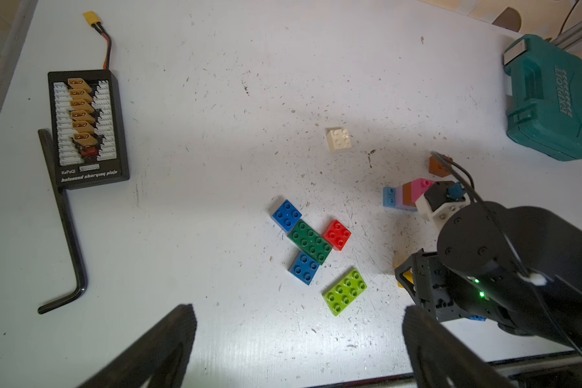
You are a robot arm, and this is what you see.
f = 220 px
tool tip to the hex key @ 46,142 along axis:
20.6 cm.
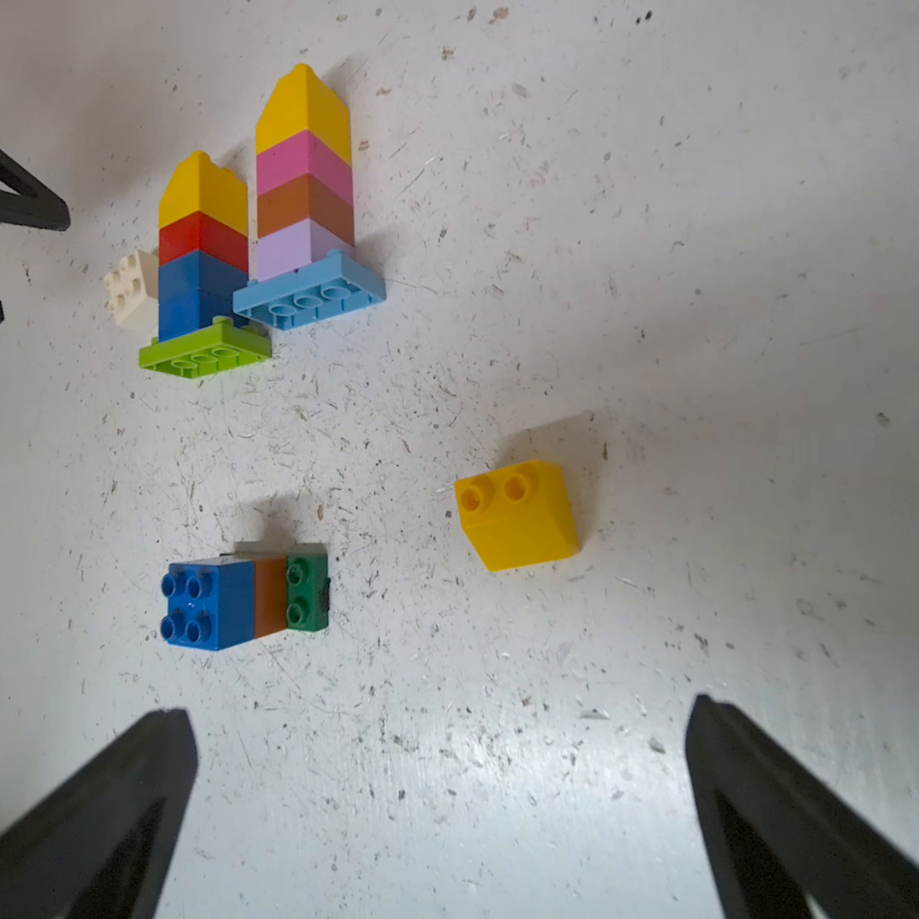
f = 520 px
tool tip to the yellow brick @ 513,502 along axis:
8.1 cm.
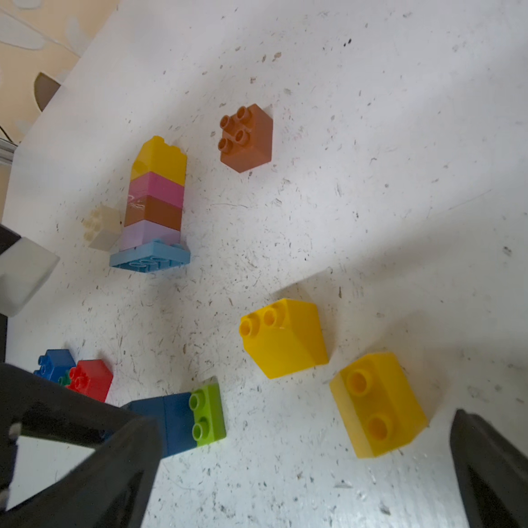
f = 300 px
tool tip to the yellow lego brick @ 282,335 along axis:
5.7 cm.
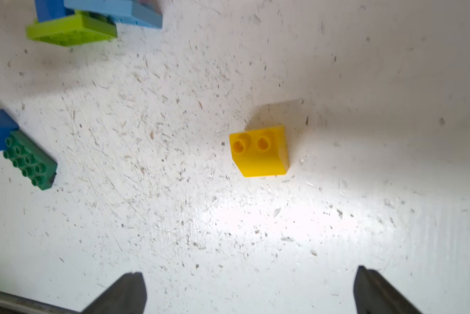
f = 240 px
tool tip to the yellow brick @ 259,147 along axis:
7.1 cm.
